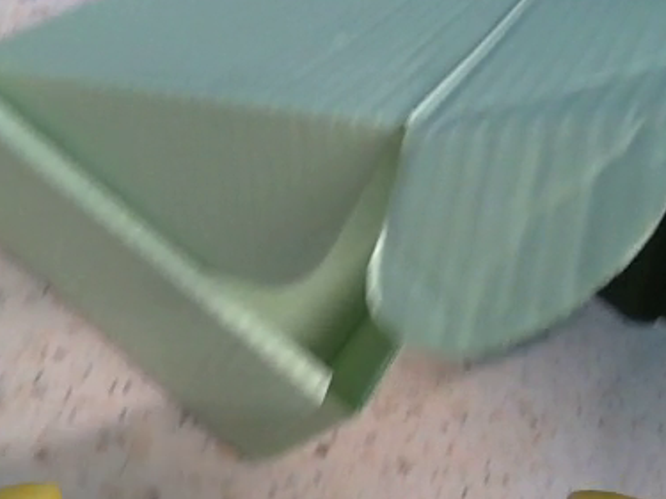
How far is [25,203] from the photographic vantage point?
146mm

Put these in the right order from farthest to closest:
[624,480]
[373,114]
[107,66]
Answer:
[624,480], [107,66], [373,114]

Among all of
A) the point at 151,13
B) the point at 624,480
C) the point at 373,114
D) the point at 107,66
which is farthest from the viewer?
the point at 624,480

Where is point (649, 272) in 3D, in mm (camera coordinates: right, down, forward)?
(74, 5, 165)

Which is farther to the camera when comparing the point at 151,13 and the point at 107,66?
the point at 151,13

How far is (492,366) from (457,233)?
5.75 inches

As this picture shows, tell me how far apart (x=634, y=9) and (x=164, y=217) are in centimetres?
9.6

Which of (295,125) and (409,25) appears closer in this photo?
(295,125)

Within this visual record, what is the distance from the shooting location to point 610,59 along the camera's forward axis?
0.110 metres

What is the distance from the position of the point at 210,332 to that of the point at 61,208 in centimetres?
4.0

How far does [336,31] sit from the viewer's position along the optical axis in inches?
5.54

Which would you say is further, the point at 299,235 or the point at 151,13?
the point at 151,13

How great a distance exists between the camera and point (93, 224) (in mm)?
138

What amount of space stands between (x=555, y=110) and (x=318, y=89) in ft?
0.127

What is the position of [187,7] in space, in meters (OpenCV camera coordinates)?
(-0.034, -0.056, 0.161)

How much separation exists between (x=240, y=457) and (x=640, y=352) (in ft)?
0.557

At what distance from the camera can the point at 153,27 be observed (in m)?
0.150

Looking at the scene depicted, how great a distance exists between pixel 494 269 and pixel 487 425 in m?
0.137

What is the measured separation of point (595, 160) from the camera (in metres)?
0.087

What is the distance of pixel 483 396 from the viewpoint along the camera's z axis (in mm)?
213

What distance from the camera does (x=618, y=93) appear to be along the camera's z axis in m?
0.099

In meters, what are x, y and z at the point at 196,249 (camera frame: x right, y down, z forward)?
(-0.026, 0.000, 0.132)

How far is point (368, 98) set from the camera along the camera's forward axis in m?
0.111
